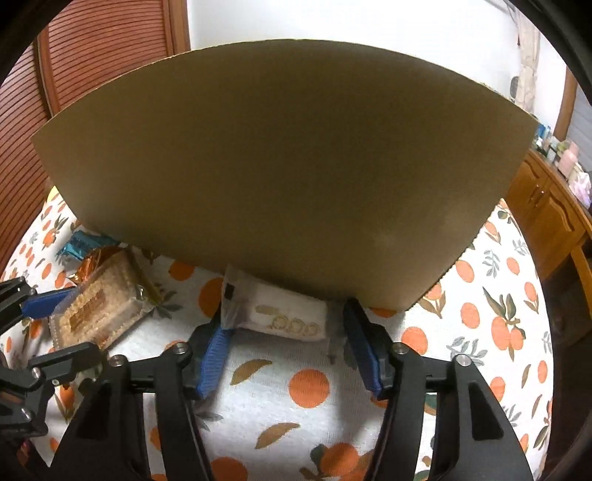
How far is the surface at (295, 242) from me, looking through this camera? 9.4 cm
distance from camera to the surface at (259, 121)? 5.5 cm
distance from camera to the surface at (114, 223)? 13.2 cm
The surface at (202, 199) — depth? 8.6 cm
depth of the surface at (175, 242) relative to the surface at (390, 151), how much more 7.2 cm
